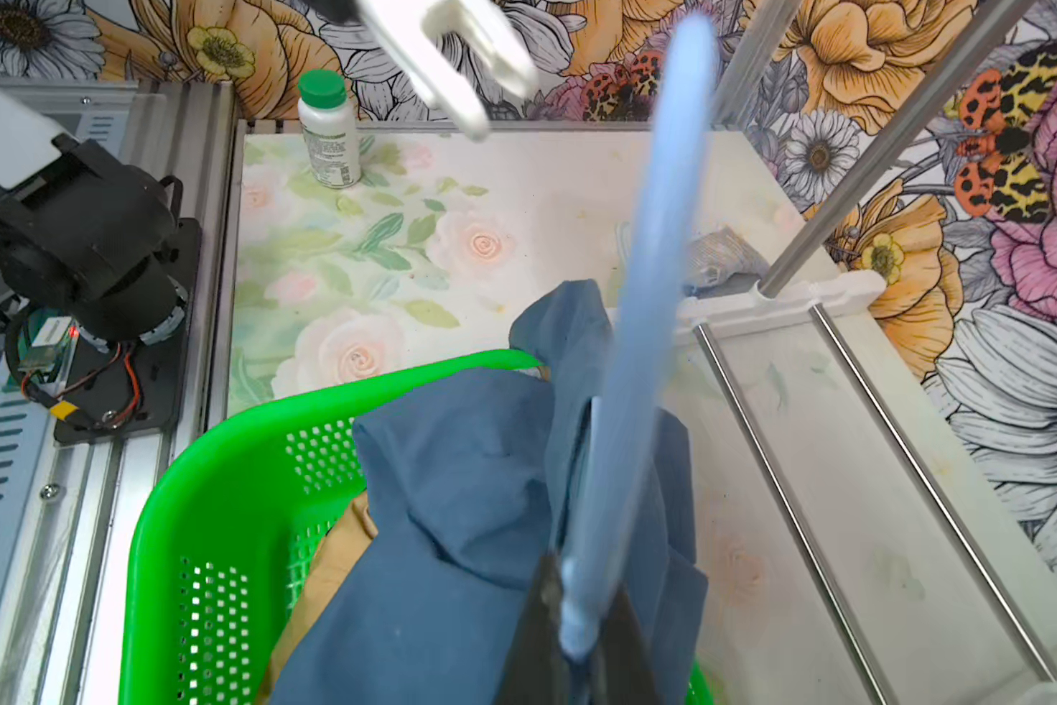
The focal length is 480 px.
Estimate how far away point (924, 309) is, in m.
0.579
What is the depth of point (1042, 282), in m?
0.470
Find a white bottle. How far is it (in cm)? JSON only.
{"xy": [328, 142], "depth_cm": 47.4}
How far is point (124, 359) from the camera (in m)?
0.365
